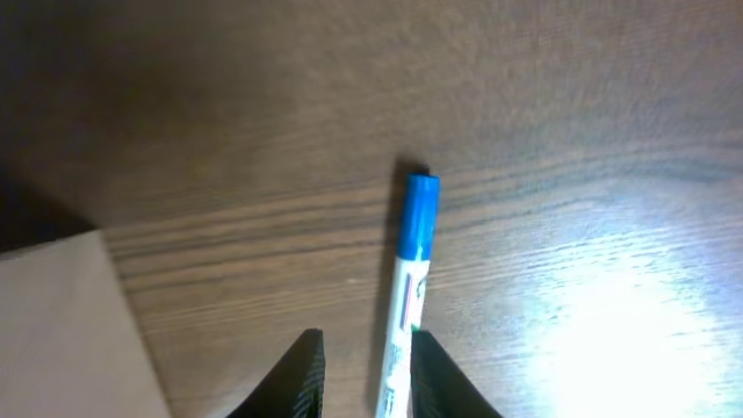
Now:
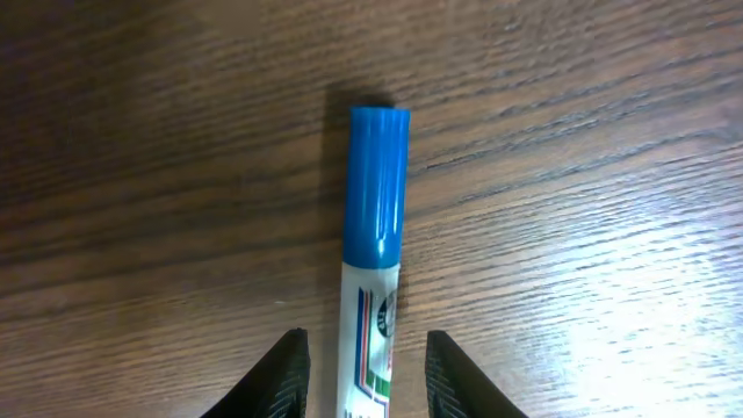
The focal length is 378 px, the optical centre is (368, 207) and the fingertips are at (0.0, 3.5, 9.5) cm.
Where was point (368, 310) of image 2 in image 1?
[413, 283]
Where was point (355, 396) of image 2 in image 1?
[399, 334]
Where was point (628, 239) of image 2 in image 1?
[557, 252]
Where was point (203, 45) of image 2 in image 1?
[325, 134]
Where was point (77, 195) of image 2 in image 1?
[238, 209]
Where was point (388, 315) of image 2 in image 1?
[421, 287]
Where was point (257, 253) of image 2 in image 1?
[342, 249]
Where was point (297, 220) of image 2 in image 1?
[370, 231]
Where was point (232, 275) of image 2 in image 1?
[326, 262]
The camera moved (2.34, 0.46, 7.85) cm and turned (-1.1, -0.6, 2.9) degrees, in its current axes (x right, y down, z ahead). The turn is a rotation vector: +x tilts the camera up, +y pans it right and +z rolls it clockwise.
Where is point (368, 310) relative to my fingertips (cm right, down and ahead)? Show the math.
In image 1: (413, 283)
Lens distortion: small
Without the rotation = (413, 283) rotated by (1.1, 0.6, -2.9) degrees = (420, 273)
Shift in x = 420 - 368 = 52 px
Pixels from centre = 420 - 368 = 52 px
Depth = (focal length * move right - pixels from centre * move ahead) / shift = (378 * 2.34 - 52 * 7.85) / 52 = (884.52 - 408.2) / 52 = 476.32 / 52 = 9.2 cm
Right of the camera = (x - centre x) * depth / focal length = (368 - 368) * 9.2 / 378 = 0.0 cm
Down from the camera = (y - centre y) * depth / focal length = (310 - 207) * 9.2 / 378 = 2.5 cm
From the fingertips = (right, down, depth) - fingertips = (0.0, 2.5, 9.2) - (0.0, 3.5, 9.5) = (0.0, -1.0, -0.3) cm
If I closed now, would that point be between the fingertips? maybe
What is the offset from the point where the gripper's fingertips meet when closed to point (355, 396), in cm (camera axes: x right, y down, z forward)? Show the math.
In image 1: (399, 334)
Lens distortion: small
Without the rotation = (399, 334) rotated by (1.1, 0.6, -2.9) degrees = (409, 324)
Shift in y = 324 - 396 = -72 px
Pixels from centre = 324 - 207 = 117 px
Depth = (focal length * move down - pixels from centre * move ahead) / shift = (378 * 0.46 - 117 * 7.85) / (-72) = (173.88 - 918.45) / (-72) = -744.57 / (-72) = 10.3 cm
Right of the camera = (x - centre x) * depth / focal length = (355 - 368) * 10.3 / 378 = -0.4 cm
Down from the camera = (y - centre y) * depth / focal length = (396 - 207) * 10.3 / 378 = 5.2 cm
From the fingertips = (right, down, depth) - fingertips = (-0.4, 5.2, 10.3) - (0.0, 3.5, 9.5) = (-0.4, 1.7, 0.8) cm
If I closed now, would that point be between the fingertips? no
